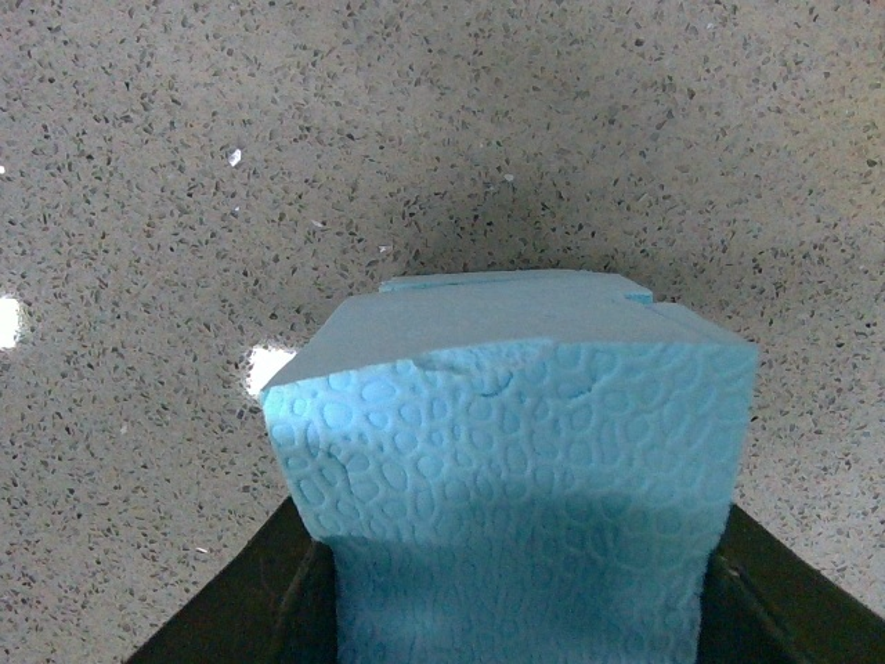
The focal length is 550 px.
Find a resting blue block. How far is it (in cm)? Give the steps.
Location: (508, 446)
Edge pixels: (282, 467), (736, 467)
Apparent size = 736 − 282 = 454 px
Physical size ≈ 5.5 cm
Distance = focal length × physical size / apparent size = 550 × 5.5 / 454 = 6.7 cm
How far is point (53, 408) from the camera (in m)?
0.19
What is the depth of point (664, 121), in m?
0.18
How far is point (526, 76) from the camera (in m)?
0.18
